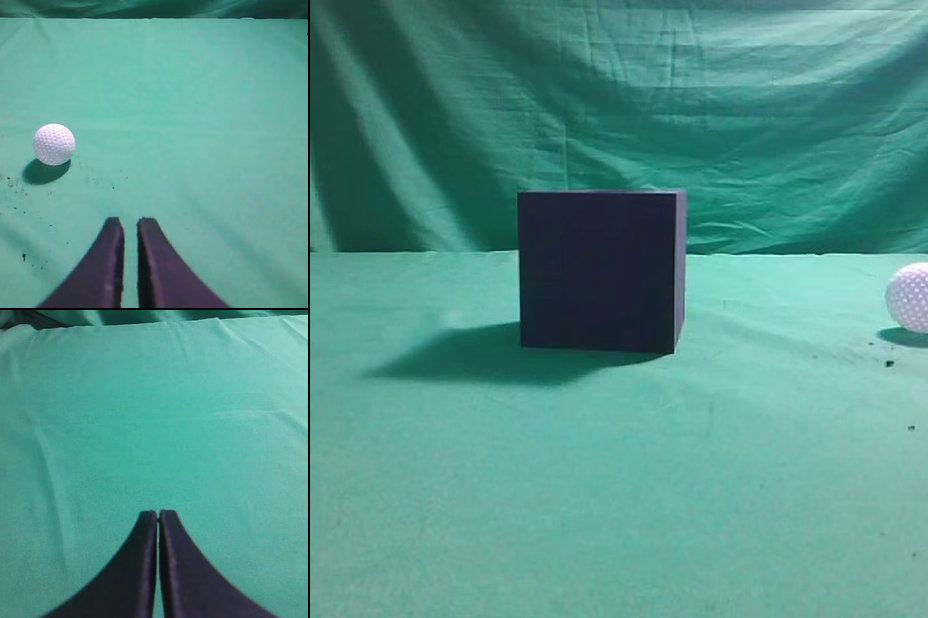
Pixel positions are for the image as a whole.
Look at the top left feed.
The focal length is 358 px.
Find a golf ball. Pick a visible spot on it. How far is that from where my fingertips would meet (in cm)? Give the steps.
Where the fingertips would meet: pixel (127, 214), depth ≈ 12.1 cm
Golf ball: pixel (54, 143), depth ≈ 32.4 cm
Ahead = object depth − fingertip depth = 32.4 − 12.1 = 20.3 cm
Right of the fingertips ≈ -6.7 cm
Down from the fingertips ≈ -2.1 cm
Distance = √(ahead² + right² + down²) = √(20.3² + (-6.7)² + (-2.1)²) = 21.5 cm
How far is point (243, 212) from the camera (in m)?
0.29
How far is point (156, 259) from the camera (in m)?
0.09
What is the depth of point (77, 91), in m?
0.46
